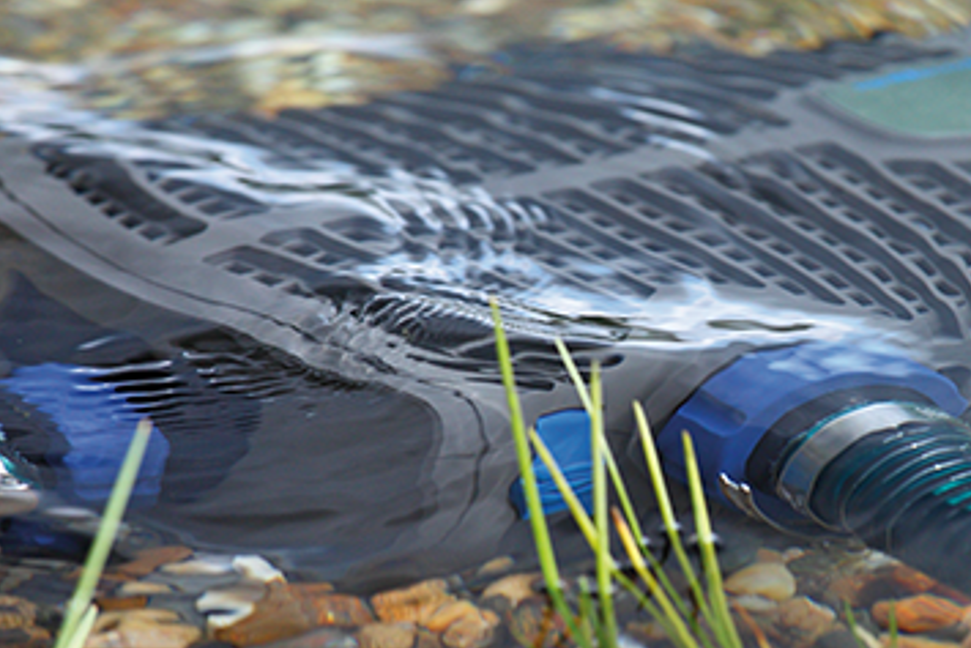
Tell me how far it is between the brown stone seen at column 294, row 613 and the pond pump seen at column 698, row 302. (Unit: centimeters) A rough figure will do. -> 14 centimetres
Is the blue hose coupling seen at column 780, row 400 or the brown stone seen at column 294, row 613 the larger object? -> The blue hose coupling
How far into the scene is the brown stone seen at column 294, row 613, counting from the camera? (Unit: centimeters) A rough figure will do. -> 49 centimetres
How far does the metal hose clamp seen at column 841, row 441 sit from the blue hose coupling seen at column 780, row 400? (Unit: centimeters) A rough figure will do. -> 2 centimetres
